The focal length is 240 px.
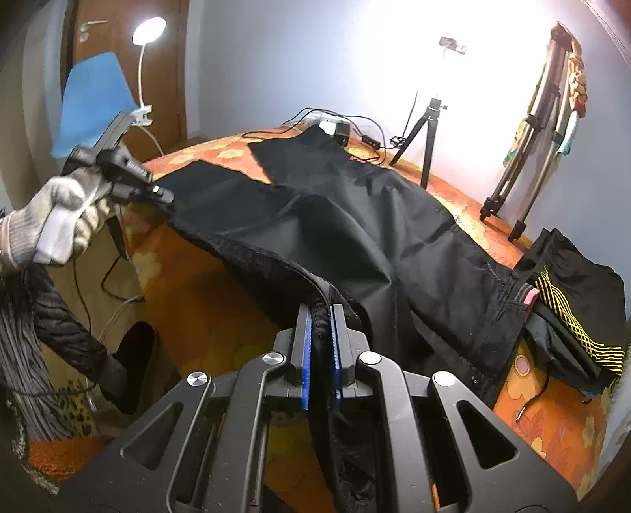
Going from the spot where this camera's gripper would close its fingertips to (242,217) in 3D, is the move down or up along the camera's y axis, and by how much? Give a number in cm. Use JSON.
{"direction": "up", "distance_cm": 7.8}

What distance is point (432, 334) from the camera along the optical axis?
21.6 centimetres

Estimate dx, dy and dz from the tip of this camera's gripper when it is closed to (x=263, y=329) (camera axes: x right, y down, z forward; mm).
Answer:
(-51, 37, 80)

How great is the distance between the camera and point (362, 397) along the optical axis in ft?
0.21

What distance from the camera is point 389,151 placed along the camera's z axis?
0.61 m

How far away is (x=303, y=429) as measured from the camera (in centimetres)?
14.5

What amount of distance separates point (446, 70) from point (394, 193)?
357mm

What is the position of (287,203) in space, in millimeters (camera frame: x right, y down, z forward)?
(-44, -64, 343)

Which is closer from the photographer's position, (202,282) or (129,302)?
(202,282)

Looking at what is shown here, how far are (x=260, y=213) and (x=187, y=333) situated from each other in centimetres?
19.4

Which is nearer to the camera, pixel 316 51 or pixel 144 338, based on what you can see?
pixel 144 338

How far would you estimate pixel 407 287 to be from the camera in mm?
252

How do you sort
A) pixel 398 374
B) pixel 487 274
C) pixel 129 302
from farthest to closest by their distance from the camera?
pixel 129 302
pixel 487 274
pixel 398 374

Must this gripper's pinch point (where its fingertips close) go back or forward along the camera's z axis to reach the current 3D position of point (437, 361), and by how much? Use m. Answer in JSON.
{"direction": "forward", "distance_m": 0.062}

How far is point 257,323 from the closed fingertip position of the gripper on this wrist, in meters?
0.11

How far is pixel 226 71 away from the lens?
0.99 meters

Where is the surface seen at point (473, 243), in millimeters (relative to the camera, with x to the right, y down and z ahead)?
(255, -8, 341)

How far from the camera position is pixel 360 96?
1.961 feet

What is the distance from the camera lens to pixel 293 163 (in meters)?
0.47

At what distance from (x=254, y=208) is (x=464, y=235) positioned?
33.6 cm

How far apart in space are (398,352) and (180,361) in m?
0.18

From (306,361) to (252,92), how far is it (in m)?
1.19

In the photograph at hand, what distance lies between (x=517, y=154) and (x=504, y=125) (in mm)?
104

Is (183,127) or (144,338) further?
(183,127)

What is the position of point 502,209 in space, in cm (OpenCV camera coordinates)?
(43.8, -9.1, 45.2)

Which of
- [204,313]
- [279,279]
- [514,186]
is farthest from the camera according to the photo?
[514,186]

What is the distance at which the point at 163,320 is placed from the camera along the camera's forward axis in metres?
0.19
